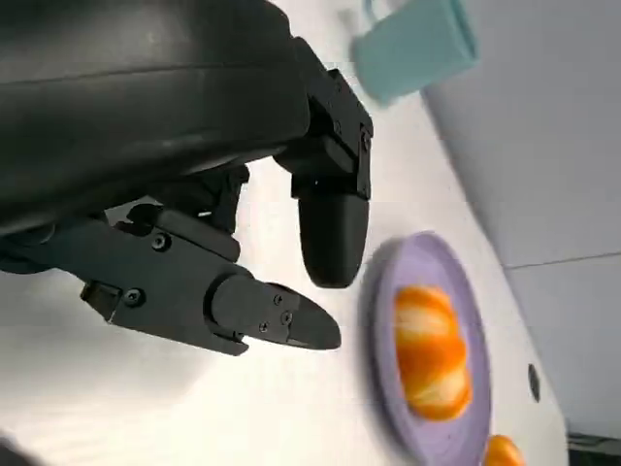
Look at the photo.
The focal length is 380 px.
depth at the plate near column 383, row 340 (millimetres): 250
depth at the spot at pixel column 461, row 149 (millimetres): 522
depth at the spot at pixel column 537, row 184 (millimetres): 501
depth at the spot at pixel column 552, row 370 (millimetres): 625
